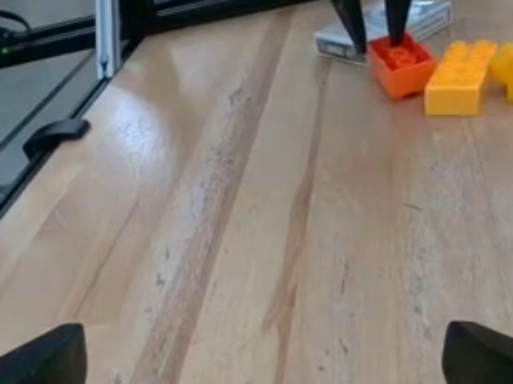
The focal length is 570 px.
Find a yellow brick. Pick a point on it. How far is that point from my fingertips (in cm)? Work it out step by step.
Where the fingertips would meet: pixel (264, 346), depth ≈ 10.9 cm
Yellow brick: pixel (453, 94), depth ≈ 34.5 cm
Forward = object depth - fingertip depth = 34.5 - 10.9 = 23.6 cm
Right of the fingertips ≈ 13.9 cm
Down from the fingertips ≈ -11.4 cm
Distance = √(forward² + right² + down²) = √(23.6² + 13.9² + (-11.4)²) = 29.7 cm
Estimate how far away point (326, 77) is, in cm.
45.1
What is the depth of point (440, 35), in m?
0.455
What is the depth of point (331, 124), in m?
0.392
